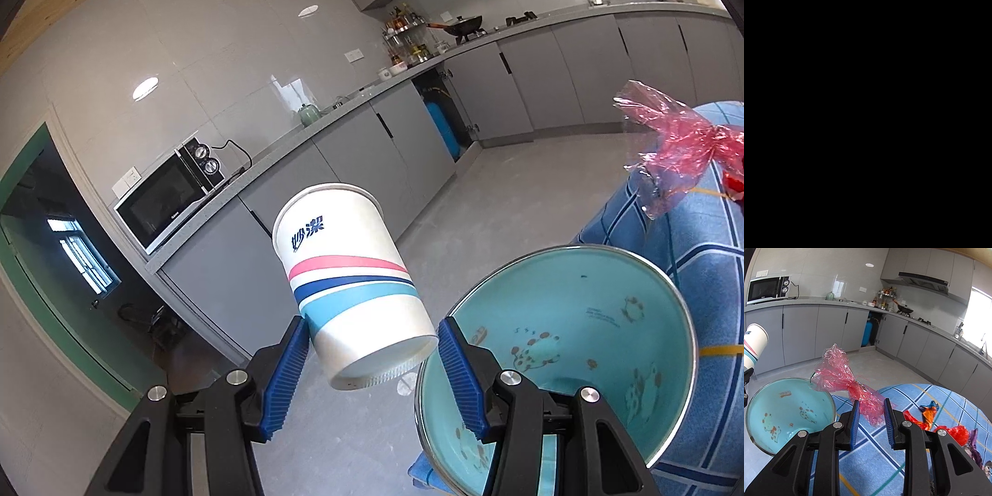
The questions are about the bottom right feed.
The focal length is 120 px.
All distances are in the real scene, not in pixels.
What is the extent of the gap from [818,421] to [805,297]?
5.489 ft

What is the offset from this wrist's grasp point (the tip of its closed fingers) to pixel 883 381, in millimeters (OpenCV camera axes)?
(187, 75, 1329)

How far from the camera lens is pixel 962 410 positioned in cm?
29.3

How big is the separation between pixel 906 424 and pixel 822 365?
0.124 metres

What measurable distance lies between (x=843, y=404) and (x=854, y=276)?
82.87 inches

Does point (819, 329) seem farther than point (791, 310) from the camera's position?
Yes

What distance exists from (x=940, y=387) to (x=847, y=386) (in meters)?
0.386

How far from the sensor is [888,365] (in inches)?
71.88

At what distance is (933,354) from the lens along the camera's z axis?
1538 mm

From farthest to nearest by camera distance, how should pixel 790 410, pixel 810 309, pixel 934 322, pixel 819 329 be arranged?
1. pixel 934 322
2. pixel 819 329
3. pixel 810 309
4. pixel 790 410

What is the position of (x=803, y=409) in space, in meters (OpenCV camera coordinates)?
(-0.216, 0.123, 0.337)

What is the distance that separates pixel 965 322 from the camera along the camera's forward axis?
1412 millimetres

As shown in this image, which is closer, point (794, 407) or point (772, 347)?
point (794, 407)

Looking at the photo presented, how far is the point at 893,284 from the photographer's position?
208.4 cm

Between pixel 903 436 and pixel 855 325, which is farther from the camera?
pixel 855 325

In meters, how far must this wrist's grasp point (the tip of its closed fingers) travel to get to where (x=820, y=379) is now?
0.072

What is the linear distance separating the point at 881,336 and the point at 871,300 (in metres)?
0.881

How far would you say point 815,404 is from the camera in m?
0.320

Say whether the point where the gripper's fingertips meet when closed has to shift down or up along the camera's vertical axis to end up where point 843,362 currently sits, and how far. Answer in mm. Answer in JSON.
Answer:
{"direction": "up", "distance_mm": 50}

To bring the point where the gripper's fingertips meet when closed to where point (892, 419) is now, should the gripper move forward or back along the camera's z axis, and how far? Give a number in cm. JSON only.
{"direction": "back", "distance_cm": 4.7}

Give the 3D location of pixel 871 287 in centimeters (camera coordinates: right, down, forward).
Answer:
(6.6, -171.8, 193.9)

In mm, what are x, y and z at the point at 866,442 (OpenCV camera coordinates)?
(-4, 117, 170)

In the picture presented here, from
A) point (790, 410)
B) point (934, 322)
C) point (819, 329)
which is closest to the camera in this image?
point (790, 410)

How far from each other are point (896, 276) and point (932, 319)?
3.614ft

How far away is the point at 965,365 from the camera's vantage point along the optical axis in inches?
48.29

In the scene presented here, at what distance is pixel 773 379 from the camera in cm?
96.4

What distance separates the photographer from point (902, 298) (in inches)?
82.40
